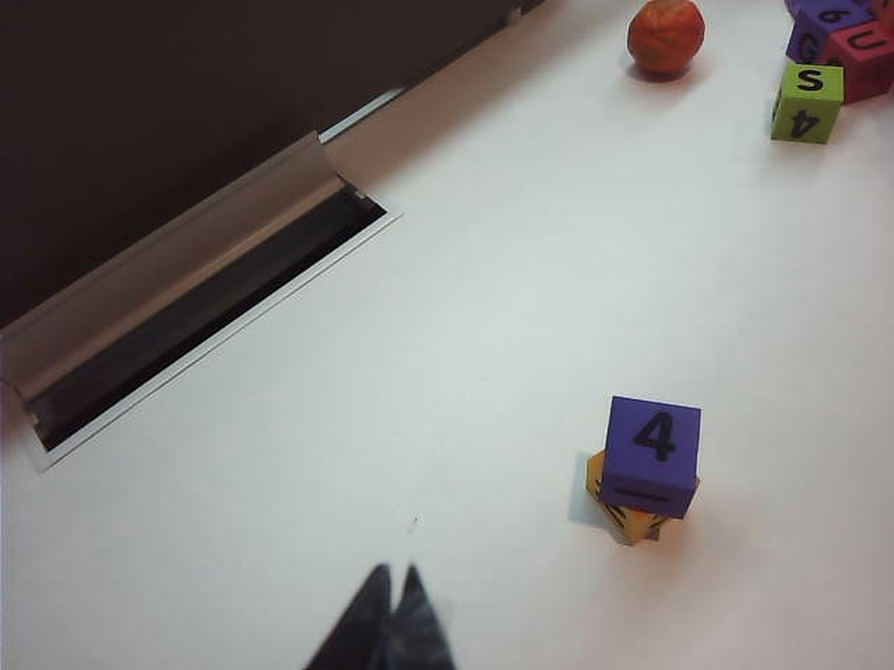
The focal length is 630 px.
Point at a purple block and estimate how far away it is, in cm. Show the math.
Pixel: (653, 436)
Opposite edges: (644, 510), (659, 403)
Size in the image = sqrt((659 - 644)**2 + (510 - 403)**2) = 108 px
Real size ~ 6.5 cm
Depth = focal length * real size / size in the image = 630 * 6.5 / 108 = 37.9 cm
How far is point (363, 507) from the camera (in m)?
0.474
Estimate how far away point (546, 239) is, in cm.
59.7
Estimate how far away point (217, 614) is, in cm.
44.5
